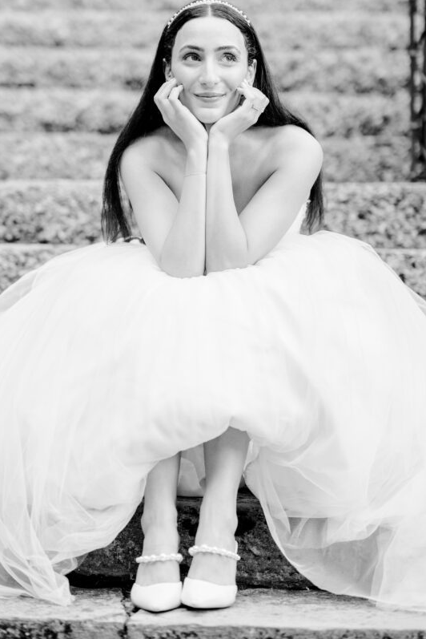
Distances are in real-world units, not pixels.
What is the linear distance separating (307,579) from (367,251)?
83 centimetres

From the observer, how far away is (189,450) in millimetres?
2105

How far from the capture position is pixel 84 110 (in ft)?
15.1

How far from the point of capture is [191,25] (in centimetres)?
240

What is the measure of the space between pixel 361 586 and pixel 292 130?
49.0 inches

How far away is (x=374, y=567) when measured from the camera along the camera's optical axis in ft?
6.09

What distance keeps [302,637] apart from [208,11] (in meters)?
1.66

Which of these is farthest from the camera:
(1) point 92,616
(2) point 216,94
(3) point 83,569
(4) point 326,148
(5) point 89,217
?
(4) point 326,148

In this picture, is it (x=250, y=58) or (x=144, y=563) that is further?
(x=250, y=58)

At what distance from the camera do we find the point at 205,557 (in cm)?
181

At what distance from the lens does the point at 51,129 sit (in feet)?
15.2

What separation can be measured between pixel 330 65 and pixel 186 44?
8.60 ft

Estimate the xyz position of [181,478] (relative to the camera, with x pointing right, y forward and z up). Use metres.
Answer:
(-0.08, 2.18, -0.40)

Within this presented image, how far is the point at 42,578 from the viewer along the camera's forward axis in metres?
1.81

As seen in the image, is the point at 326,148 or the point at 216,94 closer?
the point at 216,94

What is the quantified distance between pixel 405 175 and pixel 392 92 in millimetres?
701

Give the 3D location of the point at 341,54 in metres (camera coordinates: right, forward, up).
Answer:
(0.73, 4.85, 1.50)

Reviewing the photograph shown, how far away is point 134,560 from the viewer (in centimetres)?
203

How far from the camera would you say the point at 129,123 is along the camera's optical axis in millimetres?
2580

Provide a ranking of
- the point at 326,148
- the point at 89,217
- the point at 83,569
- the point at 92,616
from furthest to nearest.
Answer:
the point at 326,148 → the point at 89,217 → the point at 83,569 → the point at 92,616

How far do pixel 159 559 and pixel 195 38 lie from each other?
4.61 ft

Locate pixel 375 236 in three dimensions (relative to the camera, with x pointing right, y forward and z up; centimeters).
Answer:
(62, 329, 32)

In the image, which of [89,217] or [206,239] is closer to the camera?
[206,239]
